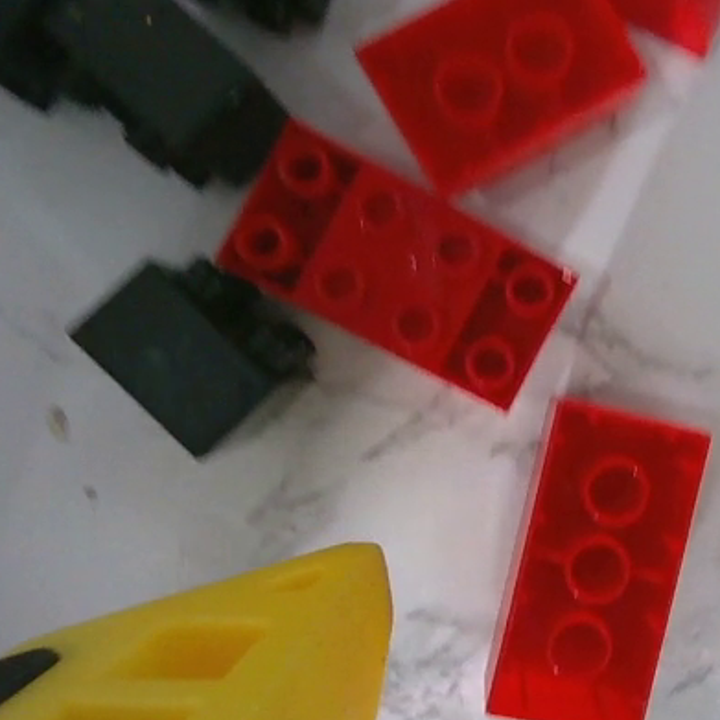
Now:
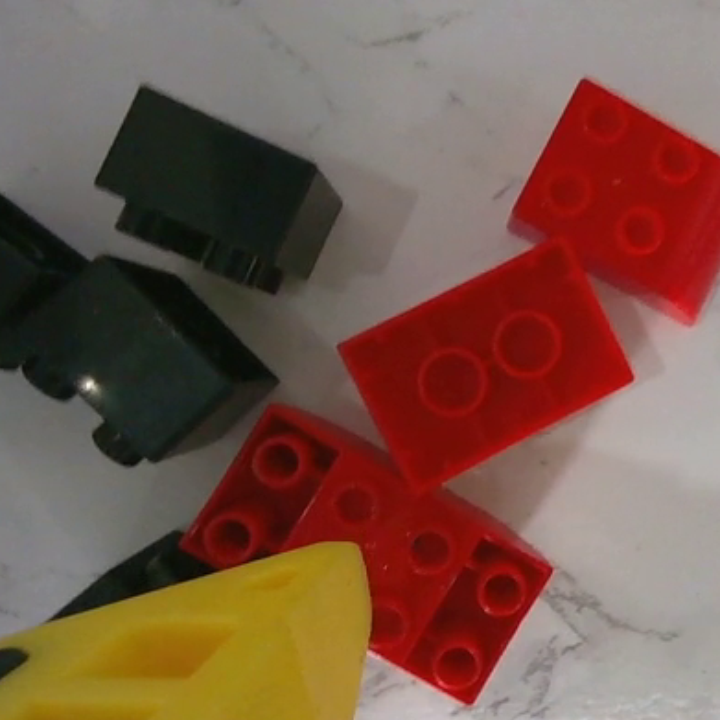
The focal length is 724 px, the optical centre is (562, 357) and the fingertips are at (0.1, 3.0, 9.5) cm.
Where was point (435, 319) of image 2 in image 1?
[448, 22]
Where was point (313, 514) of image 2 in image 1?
[341, 220]
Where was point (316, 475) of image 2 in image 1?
[341, 182]
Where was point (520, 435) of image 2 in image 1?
[536, 138]
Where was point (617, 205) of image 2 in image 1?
out of view
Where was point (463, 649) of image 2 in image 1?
[495, 350]
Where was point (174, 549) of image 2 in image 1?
[209, 260]
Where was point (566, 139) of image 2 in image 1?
out of view
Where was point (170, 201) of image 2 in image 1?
out of view
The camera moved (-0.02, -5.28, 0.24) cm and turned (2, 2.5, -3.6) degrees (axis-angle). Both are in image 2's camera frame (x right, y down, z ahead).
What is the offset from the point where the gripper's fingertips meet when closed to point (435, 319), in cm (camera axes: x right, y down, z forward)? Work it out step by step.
In image 1: (448, 22)
Lens distortion: small
Without the rotation = (448, 22) rotated by (-2, -2.5, 3.6) degrees = (438, 43)
Shift in y = 43 - 319 = -276 px
Pixels from centre = 43 - 357 = -314 px
Depth = (focal length * move down - pixels from centre * move ahead) / shift = (724 * (-5.28) - (-314) * 0.24) / (-276) = (-3822.72 - (-75.36)) / (-276) = -3747.36 / (-276) = 13.6 cm
Right of the camera = (x - centre x) * depth / focal length = (435 - 562) * 13.6 / 724 = -2.4 cm
Down from the camera = (y - centre y) * depth / focal length = (319 - 357) * 13.6 / 724 = -0.7 cm
From the fingertips = (right, down, depth) - fingertips = (-2.4, -0.7, 13.6) - (0.1, 3.0, 9.5) = (-2.5, -3.7, 4.1) cm
Between the fingers? no
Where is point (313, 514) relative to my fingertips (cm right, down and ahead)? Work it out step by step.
In image 1: (341, 220)
Lens distortion: small
Without the rotation = (341, 220) rotated by (-2, -2.5, 3.6) degrees = (316, 230)
Shift in y = 230 - 514 = -284 px
Pixels from centre = 230 - 357 = -127 px
Depth = (focal length * move down - pixels from centre * move ahead) / shift = (724 * (-5.28) - (-127) * 0.24) / (-284) = (-3822.72 - (-30.48)) / (-284) = -3792.24 / (-284) = 13.4 cm
Right of the camera = (x - centre x) * depth / focal length = (313 - 562) * 13.4 / 724 = -4.6 cm
Down from the camera = (y - centre y) * depth / focal length = (514 - 357) * 13.4 / 724 = 2.9 cm
From the fingertips = (right, down, depth) - fingertips = (-4.6, 2.9, 13.4) - (0.1, 3.0, 9.5) = (-4.7, -0.1, 3.9) cm
Between the fingers? no
